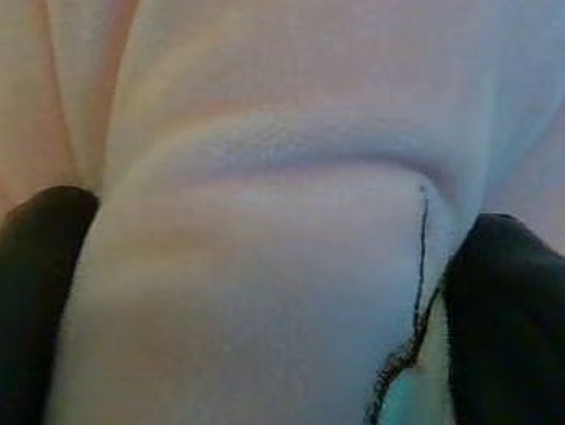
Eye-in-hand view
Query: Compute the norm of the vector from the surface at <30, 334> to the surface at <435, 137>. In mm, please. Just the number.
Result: 46
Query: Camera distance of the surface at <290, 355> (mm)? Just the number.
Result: 63
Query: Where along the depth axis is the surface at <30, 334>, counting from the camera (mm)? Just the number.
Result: 65
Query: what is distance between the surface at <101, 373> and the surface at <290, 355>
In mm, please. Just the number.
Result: 19
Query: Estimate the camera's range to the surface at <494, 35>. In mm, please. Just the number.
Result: 76
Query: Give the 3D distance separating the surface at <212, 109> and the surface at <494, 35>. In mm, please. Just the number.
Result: 33
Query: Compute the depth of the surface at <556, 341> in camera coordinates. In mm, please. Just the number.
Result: 71
